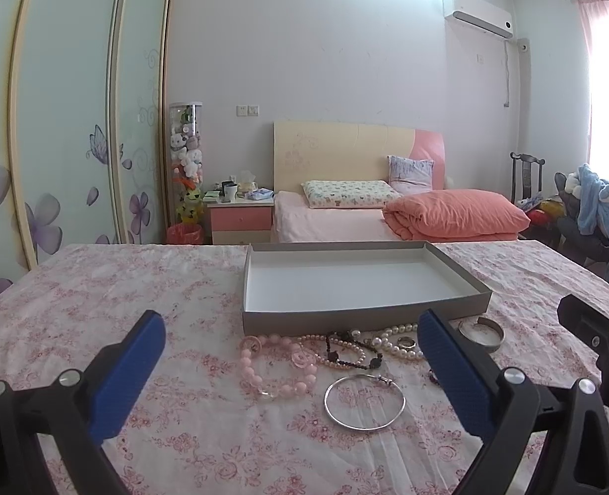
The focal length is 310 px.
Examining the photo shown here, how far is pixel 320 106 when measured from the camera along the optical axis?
218.3cm

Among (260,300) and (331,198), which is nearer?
(260,300)

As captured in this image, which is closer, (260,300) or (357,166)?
(260,300)

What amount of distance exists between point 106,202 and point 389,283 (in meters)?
1.46

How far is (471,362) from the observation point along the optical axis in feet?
0.24

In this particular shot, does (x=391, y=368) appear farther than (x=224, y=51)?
No

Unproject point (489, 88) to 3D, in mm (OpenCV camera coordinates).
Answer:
(1847, -1521, 2286)

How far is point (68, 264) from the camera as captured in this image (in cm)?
43.8

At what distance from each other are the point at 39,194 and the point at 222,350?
100.6 centimetres

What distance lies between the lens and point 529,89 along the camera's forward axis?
220.1cm

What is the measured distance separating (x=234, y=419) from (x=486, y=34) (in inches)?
136.66

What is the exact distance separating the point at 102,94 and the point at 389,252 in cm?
150.1

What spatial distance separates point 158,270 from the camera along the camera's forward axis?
458 mm

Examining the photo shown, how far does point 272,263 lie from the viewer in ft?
1.61

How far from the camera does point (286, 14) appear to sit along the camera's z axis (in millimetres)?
1867

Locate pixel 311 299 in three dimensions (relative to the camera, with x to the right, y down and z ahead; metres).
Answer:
(0.009, 0.068, 0.399)

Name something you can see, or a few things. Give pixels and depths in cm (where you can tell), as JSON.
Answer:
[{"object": "pearl strand", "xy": [393, 342]}, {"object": "wide silver cuff", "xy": [482, 331], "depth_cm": 32.7}, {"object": "thin silver bangle", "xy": [365, 402]}, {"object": "floral tablecloth", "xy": [105, 317], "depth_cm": 32.1}, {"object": "dark bead bracelet", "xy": [351, 351]}, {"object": "grey tray", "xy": [363, 319], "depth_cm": 32.8}]

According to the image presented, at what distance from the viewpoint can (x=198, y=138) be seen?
199.2 centimetres
